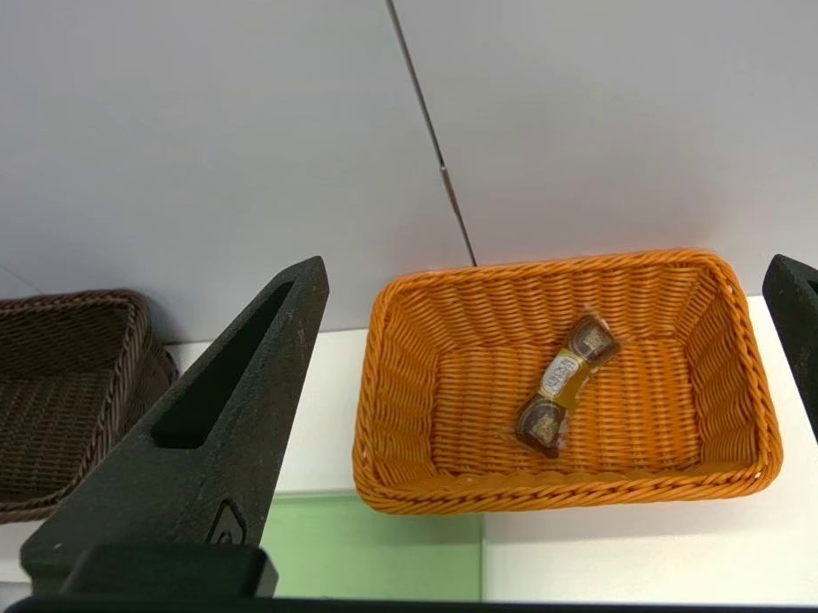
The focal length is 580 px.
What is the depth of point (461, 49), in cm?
32.5
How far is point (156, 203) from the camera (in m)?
0.423
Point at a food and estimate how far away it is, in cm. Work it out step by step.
Location: (565, 384)
Opposite edges: (530, 447), (604, 321)
Size in pixels = √((604 - 530)² + (447 - 321)²) = 146 px
Physical size ≈ 12.0 cm
Distance = focal length × physical size / size in pixels = 580 × 12.0 / 146 = 47.7 cm
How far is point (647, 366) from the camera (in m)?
0.499
